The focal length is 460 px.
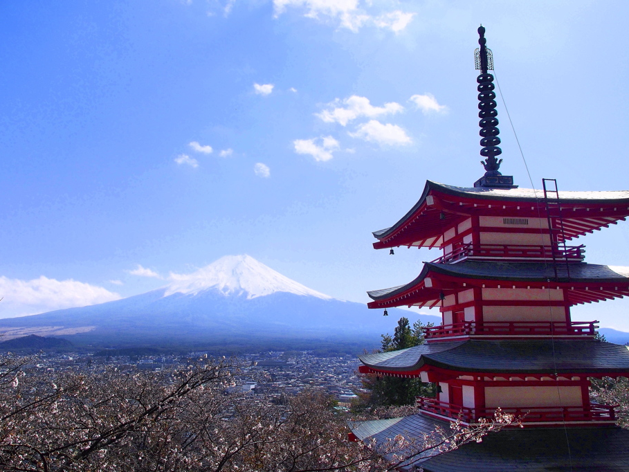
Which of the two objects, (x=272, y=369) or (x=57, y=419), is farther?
(x=272, y=369)

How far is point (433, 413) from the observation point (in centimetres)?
1182

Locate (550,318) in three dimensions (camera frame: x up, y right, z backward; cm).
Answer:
(-195, 555, -1102)

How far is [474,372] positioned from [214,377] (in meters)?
5.80

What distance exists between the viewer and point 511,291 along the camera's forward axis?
435 inches

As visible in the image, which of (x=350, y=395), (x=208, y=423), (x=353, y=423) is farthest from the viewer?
(x=350, y=395)

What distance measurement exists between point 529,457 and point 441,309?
4.93 m

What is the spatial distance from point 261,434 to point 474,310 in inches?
229

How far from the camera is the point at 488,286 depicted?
34.1ft

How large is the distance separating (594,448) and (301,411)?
53.5 feet

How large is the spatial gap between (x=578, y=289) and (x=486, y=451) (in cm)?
469

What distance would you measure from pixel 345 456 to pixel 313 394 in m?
24.3

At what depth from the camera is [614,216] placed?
1159 centimetres

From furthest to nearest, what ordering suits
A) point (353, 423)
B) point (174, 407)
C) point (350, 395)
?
point (350, 395)
point (353, 423)
point (174, 407)

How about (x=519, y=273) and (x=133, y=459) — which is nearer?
(x=133, y=459)

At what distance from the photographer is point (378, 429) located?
13.1 metres

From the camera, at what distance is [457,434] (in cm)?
710

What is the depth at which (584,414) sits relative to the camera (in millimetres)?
10139

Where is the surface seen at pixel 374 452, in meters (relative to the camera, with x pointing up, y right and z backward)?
(-3.90, 1.08, -8.33)

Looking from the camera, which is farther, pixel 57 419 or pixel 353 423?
pixel 353 423

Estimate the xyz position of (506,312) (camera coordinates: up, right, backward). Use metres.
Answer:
(-1.81, 4.54, -11.03)

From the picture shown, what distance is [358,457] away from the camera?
322 inches

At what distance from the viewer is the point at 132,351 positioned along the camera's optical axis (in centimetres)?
5357
